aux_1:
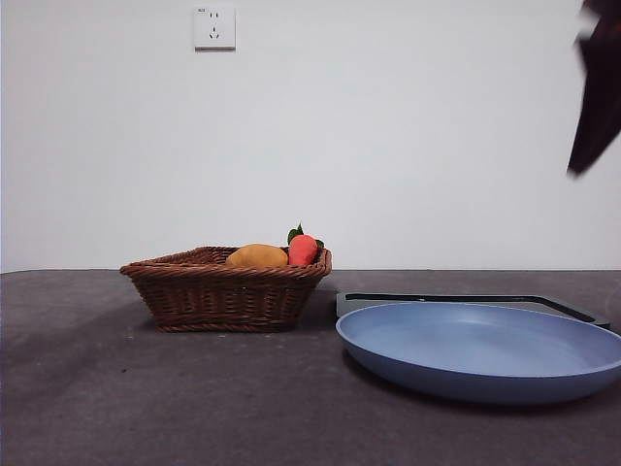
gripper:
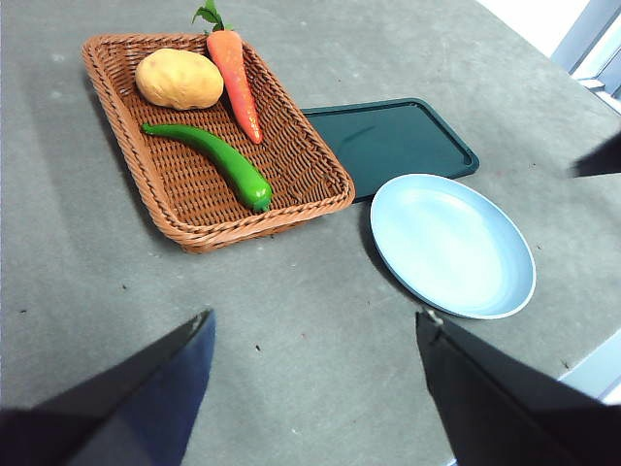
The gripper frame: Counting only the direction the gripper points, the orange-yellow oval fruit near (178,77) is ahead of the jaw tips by 0.394 m.
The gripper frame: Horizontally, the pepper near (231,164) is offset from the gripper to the left.
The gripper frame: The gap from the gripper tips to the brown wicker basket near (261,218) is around 0.263 m.
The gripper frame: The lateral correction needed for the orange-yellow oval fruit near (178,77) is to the left.
